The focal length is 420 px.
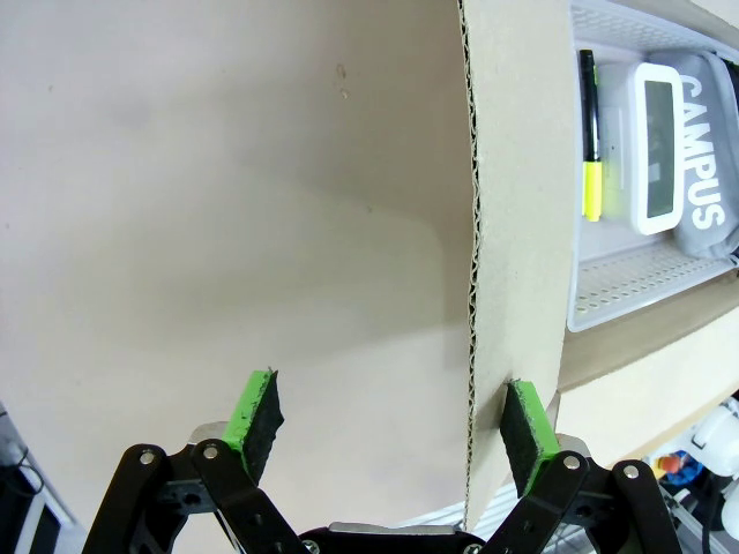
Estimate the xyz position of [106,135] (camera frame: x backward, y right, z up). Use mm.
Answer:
(-214, -164, 92)

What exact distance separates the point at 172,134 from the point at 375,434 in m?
0.283

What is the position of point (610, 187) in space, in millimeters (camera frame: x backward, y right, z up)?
(-289, 191, 76)

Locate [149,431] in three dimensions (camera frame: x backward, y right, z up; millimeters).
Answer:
(-291, -177, -119)

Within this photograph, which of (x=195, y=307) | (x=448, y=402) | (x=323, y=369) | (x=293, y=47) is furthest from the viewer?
(x=448, y=402)

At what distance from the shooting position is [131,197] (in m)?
0.232

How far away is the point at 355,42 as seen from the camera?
0.234 m

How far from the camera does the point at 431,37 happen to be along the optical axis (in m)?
0.244

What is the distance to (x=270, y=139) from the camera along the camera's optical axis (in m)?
0.244

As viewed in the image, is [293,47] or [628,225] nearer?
[293,47]

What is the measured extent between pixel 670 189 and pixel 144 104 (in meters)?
0.393

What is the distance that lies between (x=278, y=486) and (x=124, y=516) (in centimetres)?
30.5

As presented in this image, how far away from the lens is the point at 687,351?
10.46 inches

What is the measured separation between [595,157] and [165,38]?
0.315 meters

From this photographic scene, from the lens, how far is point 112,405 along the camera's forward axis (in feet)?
0.902

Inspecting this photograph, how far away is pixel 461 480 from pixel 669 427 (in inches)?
8.72

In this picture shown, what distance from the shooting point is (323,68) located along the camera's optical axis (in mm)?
236

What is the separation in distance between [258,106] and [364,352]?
0.190 m

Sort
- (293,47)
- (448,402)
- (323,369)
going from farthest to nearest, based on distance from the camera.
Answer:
(448,402), (323,369), (293,47)

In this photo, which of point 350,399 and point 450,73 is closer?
point 450,73

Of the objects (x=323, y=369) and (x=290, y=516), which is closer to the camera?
(x=323, y=369)

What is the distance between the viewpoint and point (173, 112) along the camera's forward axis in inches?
8.71

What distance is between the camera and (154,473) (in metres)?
0.084
